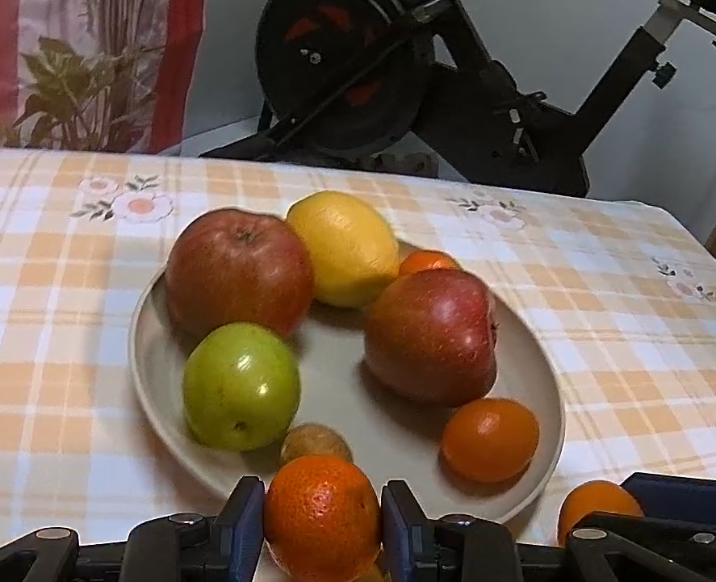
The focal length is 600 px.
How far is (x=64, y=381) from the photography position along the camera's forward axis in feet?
0.777

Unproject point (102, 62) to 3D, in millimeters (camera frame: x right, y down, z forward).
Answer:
(-351, -331, 755)

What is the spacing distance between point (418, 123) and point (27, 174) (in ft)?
3.597

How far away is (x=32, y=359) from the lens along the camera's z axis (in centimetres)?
24.1

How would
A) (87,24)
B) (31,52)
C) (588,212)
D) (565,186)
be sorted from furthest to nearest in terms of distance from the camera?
(565,186) > (87,24) > (31,52) > (588,212)

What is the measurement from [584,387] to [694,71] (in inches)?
46.47

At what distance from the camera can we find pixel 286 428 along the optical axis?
22.1 centimetres

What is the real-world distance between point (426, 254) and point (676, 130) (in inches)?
47.58

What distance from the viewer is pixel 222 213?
25.4 cm

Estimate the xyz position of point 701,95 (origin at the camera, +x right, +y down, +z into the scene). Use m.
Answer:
(0.778, -0.457, 1.157)

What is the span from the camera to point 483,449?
0.757 ft

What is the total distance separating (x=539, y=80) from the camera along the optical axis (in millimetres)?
1355

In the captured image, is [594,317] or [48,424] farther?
[594,317]

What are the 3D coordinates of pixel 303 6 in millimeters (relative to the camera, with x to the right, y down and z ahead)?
(-118, -665, 1293)

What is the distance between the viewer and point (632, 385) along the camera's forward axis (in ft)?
1.095

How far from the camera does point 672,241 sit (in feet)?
1.756

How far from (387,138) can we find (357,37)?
242mm

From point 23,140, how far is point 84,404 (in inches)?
23.97

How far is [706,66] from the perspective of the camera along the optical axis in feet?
3.686

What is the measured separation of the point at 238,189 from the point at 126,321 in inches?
6.05

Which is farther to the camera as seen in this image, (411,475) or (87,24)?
(87,24)

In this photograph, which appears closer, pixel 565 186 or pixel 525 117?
pixel 525 117

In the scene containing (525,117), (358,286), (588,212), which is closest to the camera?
(358,286)
